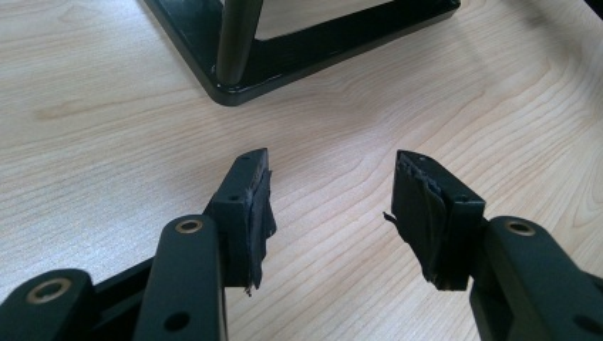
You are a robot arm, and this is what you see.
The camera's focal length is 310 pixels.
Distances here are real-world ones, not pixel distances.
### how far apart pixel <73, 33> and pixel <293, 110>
~129 mm

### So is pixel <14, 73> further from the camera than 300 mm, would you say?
no

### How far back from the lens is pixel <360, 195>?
The camera is 187 mm from pixel <360, 195>.

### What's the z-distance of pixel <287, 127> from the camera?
I'd say 189 mm.

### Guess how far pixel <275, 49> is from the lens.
It's 197 mm away.

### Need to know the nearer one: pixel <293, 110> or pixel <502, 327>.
Closer: pixel <502, 327>

